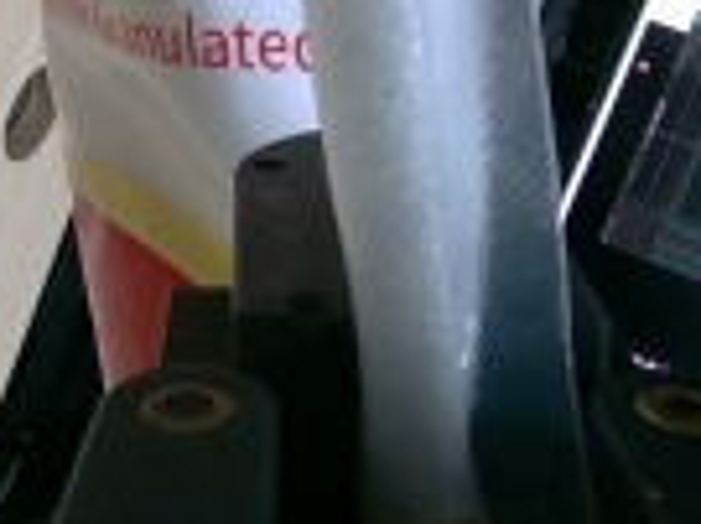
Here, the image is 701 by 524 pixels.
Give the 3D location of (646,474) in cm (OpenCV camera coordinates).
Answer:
(1.7, 1.2, 6.9)

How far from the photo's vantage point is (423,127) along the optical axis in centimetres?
7.5

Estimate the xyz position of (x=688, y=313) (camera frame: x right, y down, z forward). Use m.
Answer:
(0.452, 0.067, 1.567)

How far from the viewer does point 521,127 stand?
3.04 inches

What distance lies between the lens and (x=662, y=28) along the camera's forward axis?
1479mm

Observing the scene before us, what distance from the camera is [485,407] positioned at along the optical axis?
0.260ft

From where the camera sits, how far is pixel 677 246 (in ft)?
5.081

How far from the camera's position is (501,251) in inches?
3.08

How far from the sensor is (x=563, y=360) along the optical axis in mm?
79

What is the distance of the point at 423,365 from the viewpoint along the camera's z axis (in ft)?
0.257

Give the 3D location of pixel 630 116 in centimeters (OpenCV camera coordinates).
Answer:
(37.0, -19.6, 151.8)

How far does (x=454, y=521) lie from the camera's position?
0.262ft
